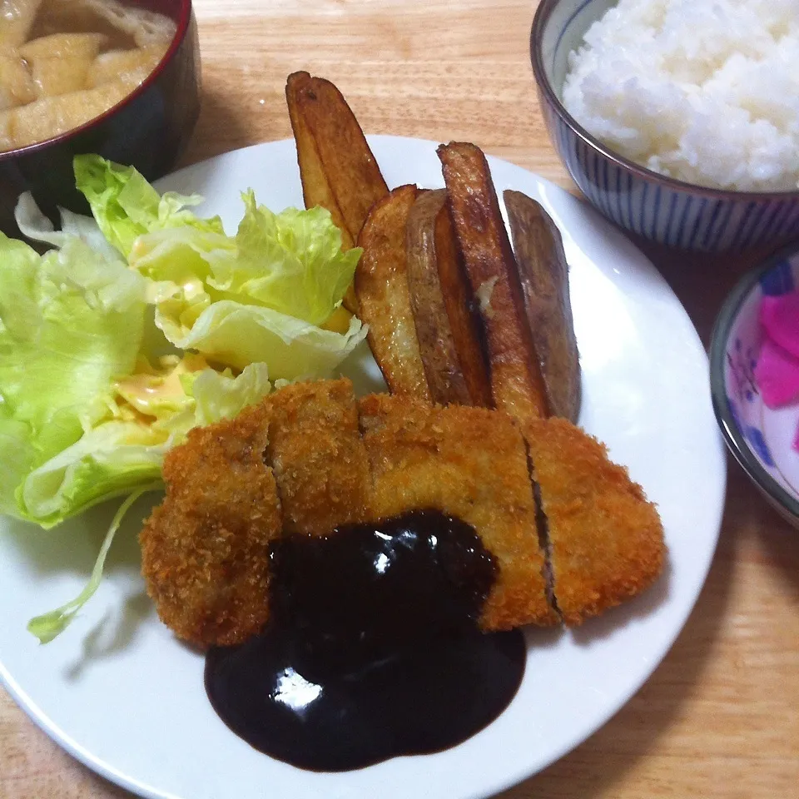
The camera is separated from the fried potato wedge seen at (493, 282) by 16 inches.
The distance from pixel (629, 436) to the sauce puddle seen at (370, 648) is 4 inches.
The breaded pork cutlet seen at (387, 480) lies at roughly 14 inches from the camera.
